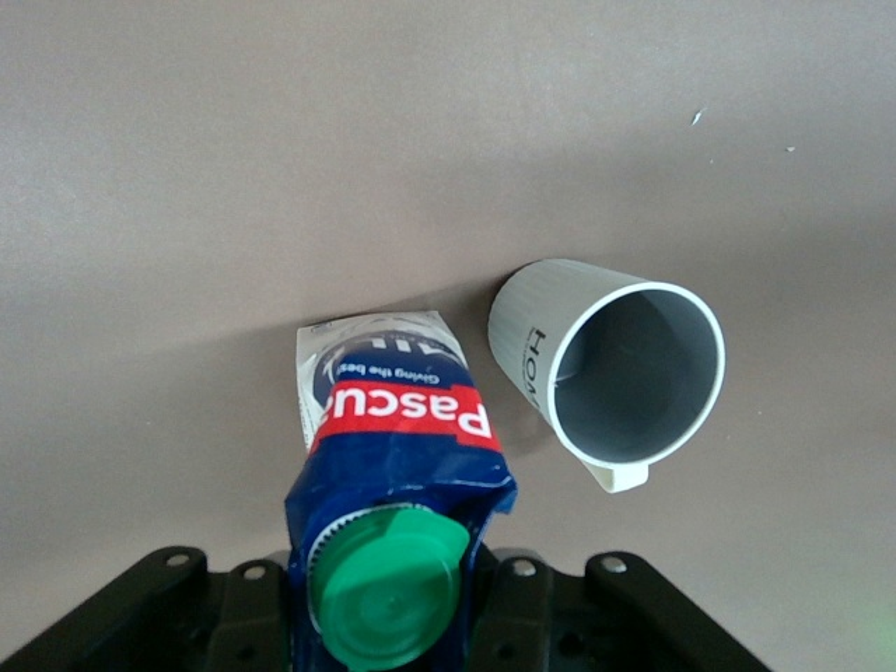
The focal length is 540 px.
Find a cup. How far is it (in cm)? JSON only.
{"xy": [613, 353], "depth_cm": 30.5}
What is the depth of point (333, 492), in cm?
11.0
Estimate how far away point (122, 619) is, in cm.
8.9
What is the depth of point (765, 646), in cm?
44.0
